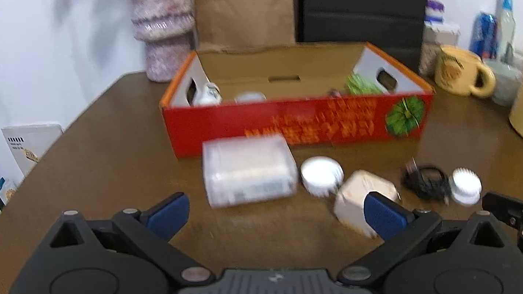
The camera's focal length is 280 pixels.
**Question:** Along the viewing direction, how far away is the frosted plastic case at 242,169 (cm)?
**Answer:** Somewhere near 24.0 centimeters.

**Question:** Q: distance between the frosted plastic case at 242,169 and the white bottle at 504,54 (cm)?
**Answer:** About 79.8 centimeters apart.

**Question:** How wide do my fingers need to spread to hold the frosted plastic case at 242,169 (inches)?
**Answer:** Approximately 3.3 inches.

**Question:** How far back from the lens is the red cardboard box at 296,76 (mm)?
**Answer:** Roughly 515 millimeters.

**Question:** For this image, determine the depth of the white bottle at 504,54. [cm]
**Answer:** I'd estimate 56.9 centimeters.

